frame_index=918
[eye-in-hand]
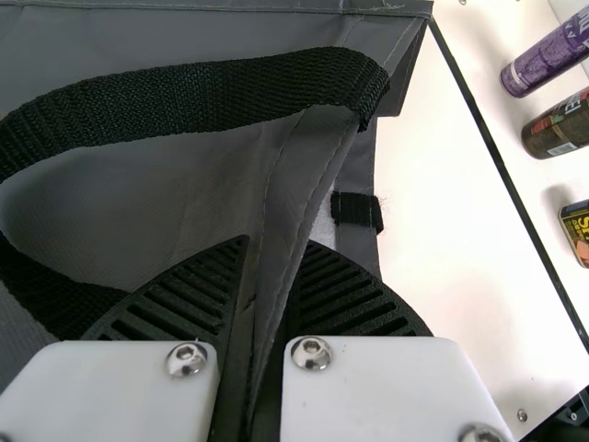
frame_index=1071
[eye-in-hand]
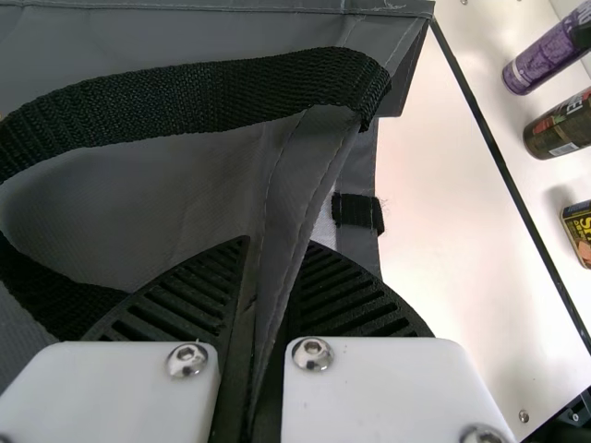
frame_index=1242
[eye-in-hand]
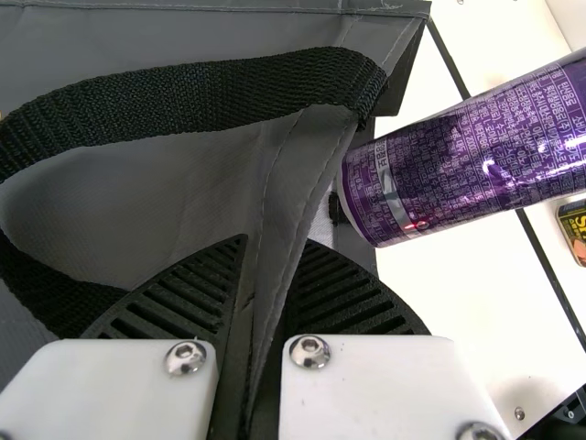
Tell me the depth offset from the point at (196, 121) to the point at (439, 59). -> The gap is 0.369 m.
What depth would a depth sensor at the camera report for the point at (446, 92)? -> 0.502 m.
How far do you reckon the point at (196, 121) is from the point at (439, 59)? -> Around 0.485 m.
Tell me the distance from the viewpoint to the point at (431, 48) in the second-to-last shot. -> It's roughly 0.511 m from the lens.
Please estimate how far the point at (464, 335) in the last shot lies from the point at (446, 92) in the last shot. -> Straight line: 0.326 m.
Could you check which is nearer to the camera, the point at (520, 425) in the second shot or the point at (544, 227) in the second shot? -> The point at (520, 425) in the second shot is closer.
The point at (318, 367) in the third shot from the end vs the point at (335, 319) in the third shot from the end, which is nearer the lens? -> I'd say the point at (318, 367) in the third shot from the end.
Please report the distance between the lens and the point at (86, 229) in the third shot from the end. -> Maybe 0.164 m.
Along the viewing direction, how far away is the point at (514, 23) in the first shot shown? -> About 0.591 m.
